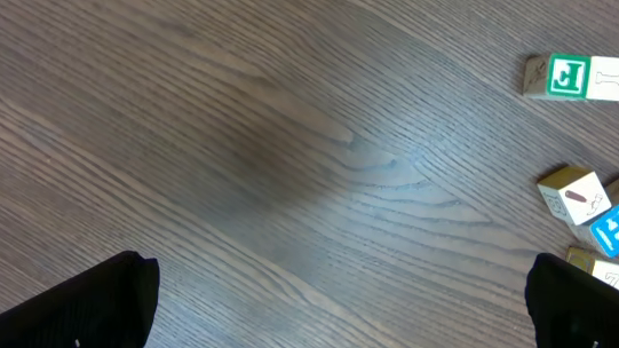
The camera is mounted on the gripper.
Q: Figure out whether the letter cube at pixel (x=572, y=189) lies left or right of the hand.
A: right
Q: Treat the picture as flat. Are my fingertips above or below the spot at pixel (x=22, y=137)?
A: below
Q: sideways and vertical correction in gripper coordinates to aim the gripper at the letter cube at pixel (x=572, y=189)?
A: right 7.0 inches, down 3.0 inches
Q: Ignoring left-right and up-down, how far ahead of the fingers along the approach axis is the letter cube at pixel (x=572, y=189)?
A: 6.2 inches
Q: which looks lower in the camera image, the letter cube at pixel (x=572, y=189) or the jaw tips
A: the jaw tips
